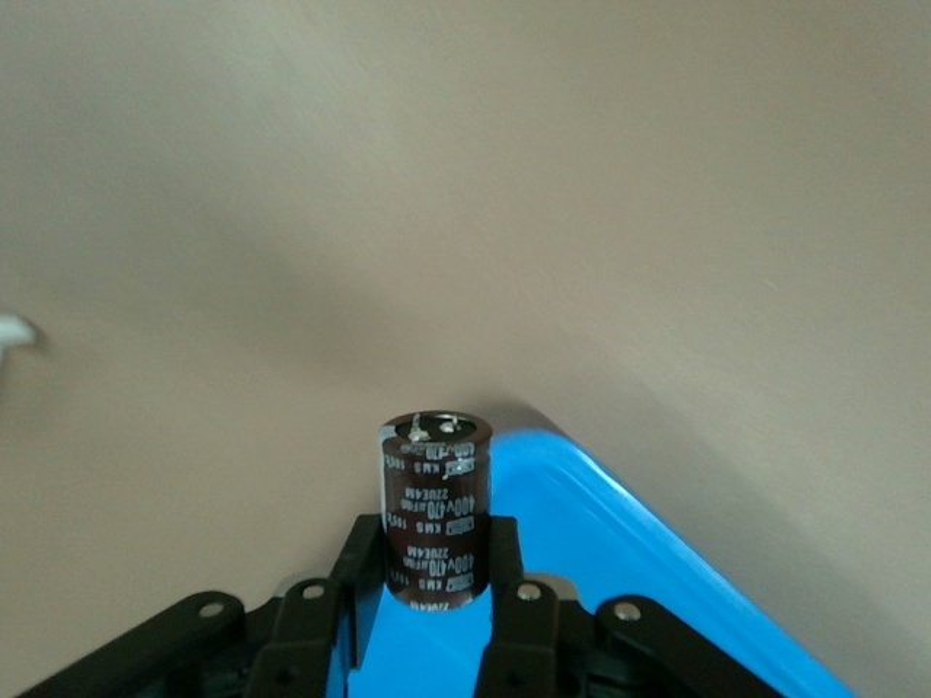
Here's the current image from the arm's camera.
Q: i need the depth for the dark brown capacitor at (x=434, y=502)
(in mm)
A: 143mm
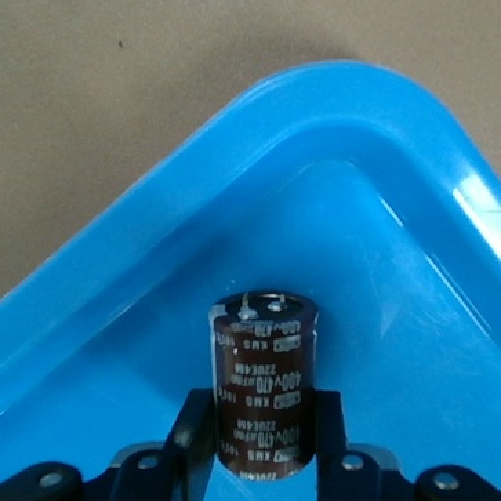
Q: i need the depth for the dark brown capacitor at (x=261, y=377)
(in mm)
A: 142mm
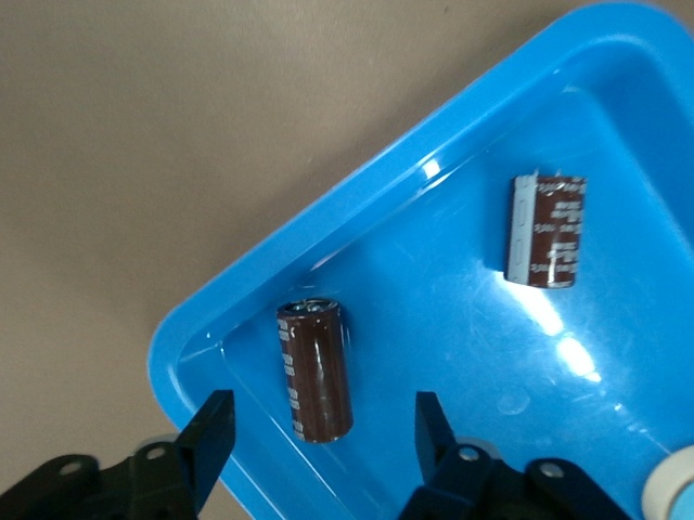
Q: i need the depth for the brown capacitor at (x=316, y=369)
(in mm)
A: 183mm
